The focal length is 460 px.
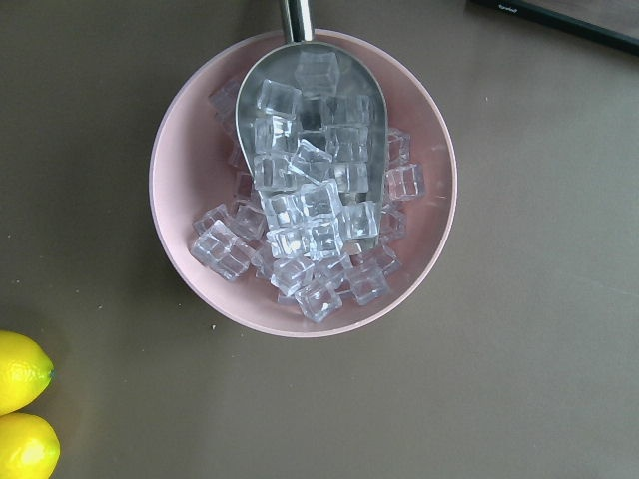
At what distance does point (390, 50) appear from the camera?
15.28 inches

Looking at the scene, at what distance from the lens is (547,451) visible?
407mm

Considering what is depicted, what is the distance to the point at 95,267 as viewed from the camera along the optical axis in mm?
394

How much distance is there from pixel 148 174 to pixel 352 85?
0.20 m

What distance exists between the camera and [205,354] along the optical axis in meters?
0.40

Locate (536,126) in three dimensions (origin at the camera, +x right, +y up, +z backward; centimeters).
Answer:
(18.4, 9.5, -39.3)

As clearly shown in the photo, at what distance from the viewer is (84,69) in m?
0.39

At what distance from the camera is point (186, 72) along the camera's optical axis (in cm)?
38.9

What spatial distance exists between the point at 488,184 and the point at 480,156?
2.5cm

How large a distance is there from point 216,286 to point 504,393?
269mm

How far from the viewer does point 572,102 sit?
0.39 meters

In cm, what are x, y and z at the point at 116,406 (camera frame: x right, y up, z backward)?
(-17.7, -14.6, -40.0)

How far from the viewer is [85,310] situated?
1.299ft

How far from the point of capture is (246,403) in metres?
0.40

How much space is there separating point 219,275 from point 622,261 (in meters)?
0.34

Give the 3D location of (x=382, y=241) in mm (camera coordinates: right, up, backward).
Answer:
(47, -3, -348)

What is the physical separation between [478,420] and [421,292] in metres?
0.12

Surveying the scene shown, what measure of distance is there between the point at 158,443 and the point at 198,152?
0.26 meters
